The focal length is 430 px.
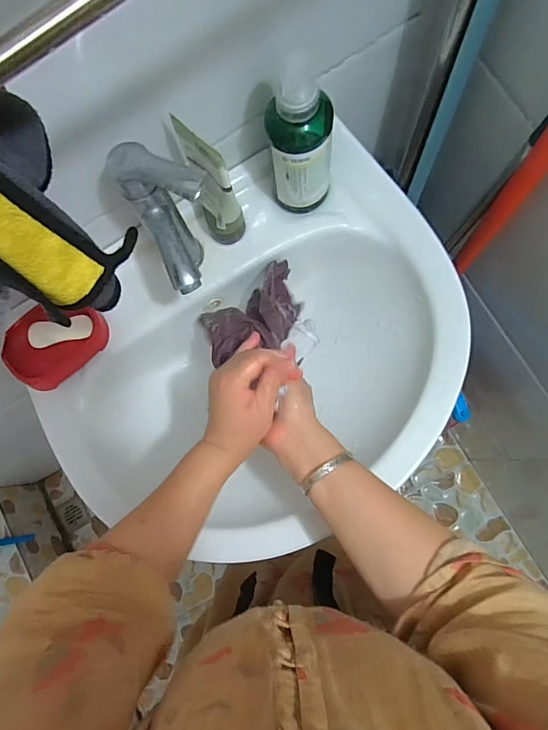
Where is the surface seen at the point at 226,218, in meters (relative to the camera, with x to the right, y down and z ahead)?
(-0.058, -0.171, 0.542)

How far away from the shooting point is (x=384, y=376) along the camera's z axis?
619 millimetres

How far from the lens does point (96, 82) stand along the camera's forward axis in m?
0.467

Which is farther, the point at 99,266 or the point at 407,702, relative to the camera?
the point at 99,266

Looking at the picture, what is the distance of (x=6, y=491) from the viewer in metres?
1.251

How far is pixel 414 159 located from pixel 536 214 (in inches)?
7.23

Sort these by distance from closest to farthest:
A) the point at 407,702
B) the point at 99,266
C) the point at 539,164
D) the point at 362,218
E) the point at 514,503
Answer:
the point at 407,702 → the point at 99,266 → the point at 539,164 → the point at 362,218 → the point at 514,503

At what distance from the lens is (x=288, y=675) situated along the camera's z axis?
10.30 inches

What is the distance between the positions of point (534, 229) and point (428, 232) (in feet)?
0.501

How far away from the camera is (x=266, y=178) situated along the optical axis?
0.610 m

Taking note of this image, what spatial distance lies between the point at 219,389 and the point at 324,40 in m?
0.401

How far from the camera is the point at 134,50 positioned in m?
0.466

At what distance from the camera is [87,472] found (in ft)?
1.817

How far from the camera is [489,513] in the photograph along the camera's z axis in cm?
125.3

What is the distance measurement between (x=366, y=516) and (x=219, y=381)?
0.183m

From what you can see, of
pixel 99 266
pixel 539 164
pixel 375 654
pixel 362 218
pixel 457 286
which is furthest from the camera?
pixel 362 218

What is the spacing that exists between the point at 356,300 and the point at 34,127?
44.5 centimetres

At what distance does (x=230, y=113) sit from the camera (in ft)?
1.763

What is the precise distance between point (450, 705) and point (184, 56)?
59.4 centimetres

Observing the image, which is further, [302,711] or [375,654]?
[375,654]

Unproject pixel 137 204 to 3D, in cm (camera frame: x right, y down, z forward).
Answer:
(-14.2, -16.3, 46.5)

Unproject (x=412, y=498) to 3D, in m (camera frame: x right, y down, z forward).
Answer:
(0.421, 0.415, 1.312)

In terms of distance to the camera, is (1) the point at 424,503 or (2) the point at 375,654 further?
(1) the point at 424,503
